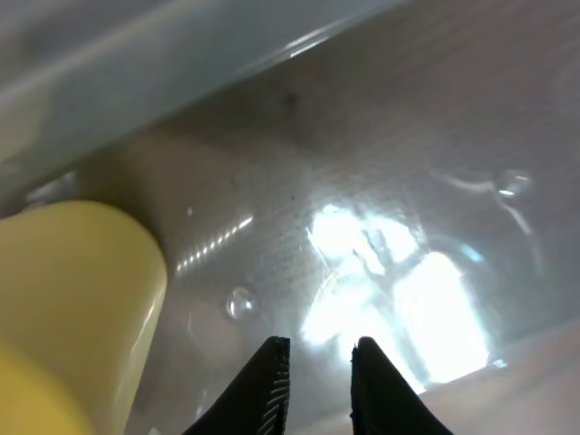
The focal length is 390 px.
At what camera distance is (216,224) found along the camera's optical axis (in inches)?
5.88

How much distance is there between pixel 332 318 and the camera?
164mm

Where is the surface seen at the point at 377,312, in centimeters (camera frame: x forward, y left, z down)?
(16.3, -3.7, 4.0)

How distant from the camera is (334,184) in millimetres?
144

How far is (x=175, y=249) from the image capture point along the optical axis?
0.502 ft

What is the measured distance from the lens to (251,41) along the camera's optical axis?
0.13 m

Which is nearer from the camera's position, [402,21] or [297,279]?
[402,21]

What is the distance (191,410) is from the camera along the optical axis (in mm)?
181

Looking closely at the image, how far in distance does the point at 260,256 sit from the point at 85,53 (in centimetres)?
9.1

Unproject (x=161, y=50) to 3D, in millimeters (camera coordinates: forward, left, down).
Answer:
(129, 41, -54)

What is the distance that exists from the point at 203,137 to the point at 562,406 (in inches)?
8.21

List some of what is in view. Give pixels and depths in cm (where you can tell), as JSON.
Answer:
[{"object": "yellow cup", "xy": [34, 314]}, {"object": "container", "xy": [431, 145], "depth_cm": 13.8}]

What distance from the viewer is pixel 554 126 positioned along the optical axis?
13.5 centimetres

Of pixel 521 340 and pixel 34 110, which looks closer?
pixel 34 110

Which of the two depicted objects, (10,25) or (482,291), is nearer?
(10,25)

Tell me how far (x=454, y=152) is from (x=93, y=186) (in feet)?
0.43

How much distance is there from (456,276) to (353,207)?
5.3 centimetres

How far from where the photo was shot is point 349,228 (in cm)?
15.0
